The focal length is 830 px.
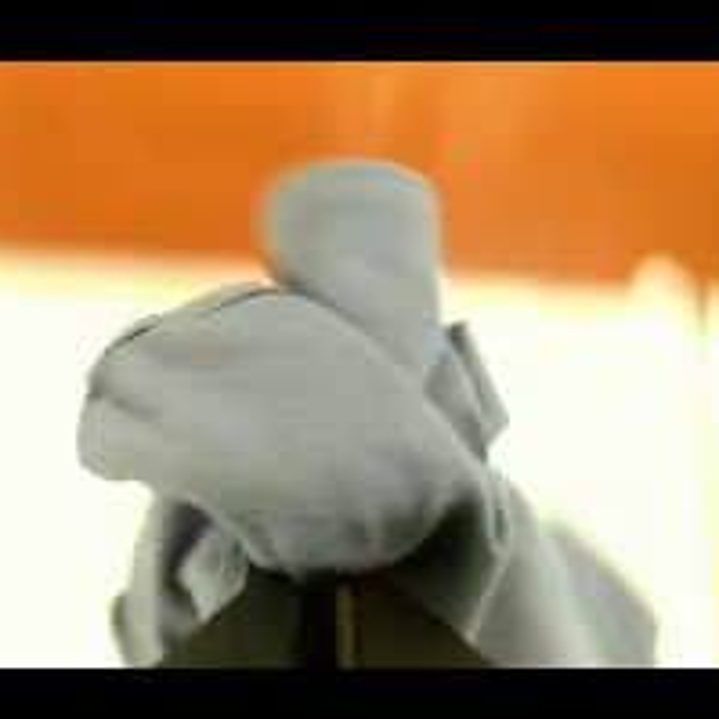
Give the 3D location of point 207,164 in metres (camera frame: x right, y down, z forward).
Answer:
(-0.087, -0.112, 0.477)

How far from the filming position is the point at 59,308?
50.3 centimetres

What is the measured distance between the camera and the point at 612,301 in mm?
531

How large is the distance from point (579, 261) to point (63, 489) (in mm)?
339

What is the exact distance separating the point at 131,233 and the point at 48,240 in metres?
0.054

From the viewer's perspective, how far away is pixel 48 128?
0.474 meters

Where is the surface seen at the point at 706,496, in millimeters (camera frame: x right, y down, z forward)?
(208, 83, 508)

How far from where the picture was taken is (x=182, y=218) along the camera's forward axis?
1.613 feet

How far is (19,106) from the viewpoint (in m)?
0.465

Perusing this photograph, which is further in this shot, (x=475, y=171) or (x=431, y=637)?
(x=475, y=171)

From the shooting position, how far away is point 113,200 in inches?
19.43

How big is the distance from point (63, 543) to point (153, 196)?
0.208 m

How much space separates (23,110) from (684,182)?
382mm

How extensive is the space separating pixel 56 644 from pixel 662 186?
43.4cm

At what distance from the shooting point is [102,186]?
19.31 inches

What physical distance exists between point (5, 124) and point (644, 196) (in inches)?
14.63

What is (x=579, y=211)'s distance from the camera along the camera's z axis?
507mm

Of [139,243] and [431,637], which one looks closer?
[431,637]

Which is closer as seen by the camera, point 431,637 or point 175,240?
point 431,637

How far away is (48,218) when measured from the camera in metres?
0.500

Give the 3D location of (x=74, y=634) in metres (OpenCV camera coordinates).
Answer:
(-0.158, 0.152, 0.442)
